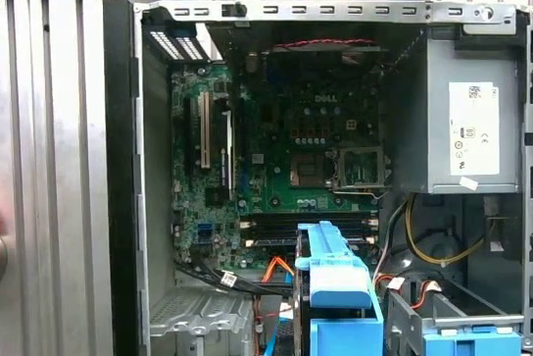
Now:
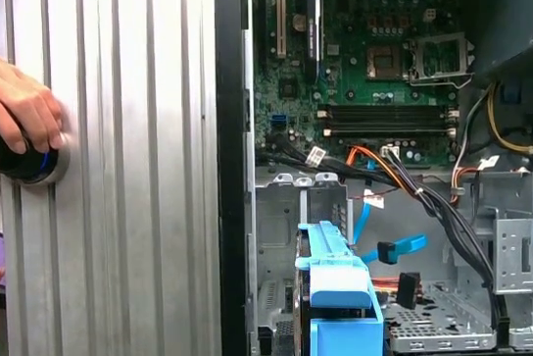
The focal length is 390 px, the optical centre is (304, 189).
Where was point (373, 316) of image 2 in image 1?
on the gripper
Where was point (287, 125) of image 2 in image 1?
[213, 232]
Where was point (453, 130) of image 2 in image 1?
[372, 238]
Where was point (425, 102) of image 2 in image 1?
[348, 208]
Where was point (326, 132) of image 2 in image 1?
[248, 243]
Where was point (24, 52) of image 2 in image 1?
out of view
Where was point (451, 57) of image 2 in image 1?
[373, 164]
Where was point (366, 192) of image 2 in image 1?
[283, 307]
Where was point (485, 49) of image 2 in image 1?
[399, 167]
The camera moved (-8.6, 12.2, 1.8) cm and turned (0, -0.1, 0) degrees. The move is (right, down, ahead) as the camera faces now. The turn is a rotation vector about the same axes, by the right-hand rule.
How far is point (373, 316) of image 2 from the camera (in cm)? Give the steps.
Match in image 1: it moves with the camera, so can't triangulate
Estimated depth ≈ 11.4 cm
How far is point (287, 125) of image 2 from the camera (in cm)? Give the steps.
Match in image 1: (213, 232)
Lens distortion: small
With the camera's turn undone = (213, 232) rotated by (0, 0.1, 0) degrees = (214, 232)
Shift in y = 232 - 125 = 107 px
Pixels from centre = 232 - 189 = 43 px
Depth = (focal length × move down - pixels from centre × move ahead) / shift = (390 × 12.2 - 43 × 1.8) / 107 = (4758 - 77.4) / 107 = 4680.6 / 107 = 43.7 cm
